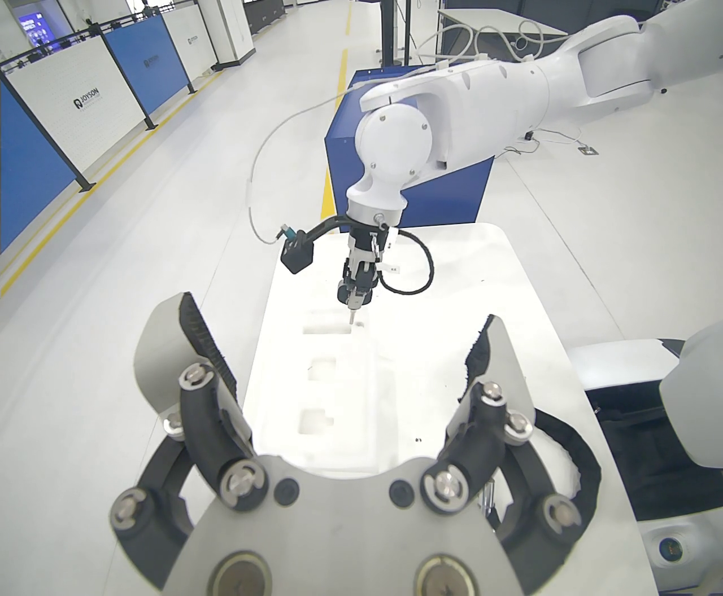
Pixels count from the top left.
nearer of the surface at x=266, y=130 and the surface at x=268, y=388: surface at x=268, y=388
farther target (the surface at x=353, y=337, the surface at x=300, y=202): surface at x=300, y=202
closer to camera (the surface at x=526, y=416 vs the surface at x=559, y=221): surface at x=526, y=416
camera range to the surface at x=499, y=209 (centimeters): 166
